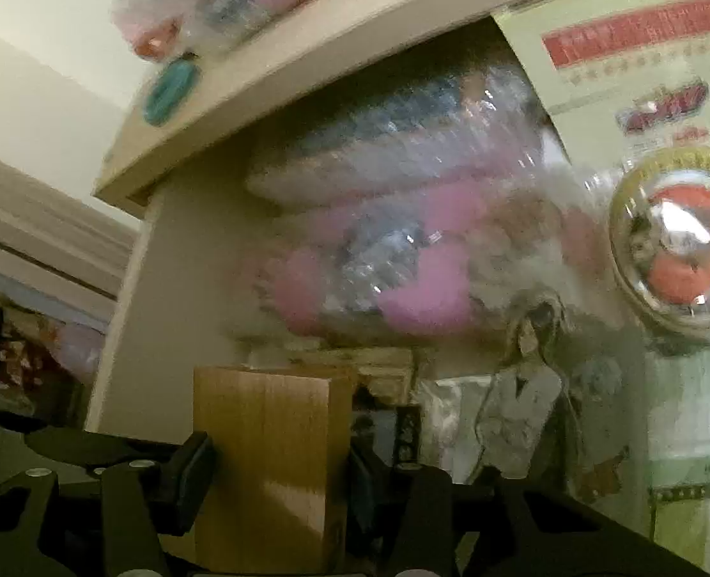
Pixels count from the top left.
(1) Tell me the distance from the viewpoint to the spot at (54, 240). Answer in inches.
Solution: 26 in
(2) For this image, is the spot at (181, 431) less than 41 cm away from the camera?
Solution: yep
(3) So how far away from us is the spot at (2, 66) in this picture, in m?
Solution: 0.57 m
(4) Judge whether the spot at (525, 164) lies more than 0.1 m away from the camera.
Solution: yep
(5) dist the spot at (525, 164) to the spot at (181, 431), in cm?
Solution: 22 cm
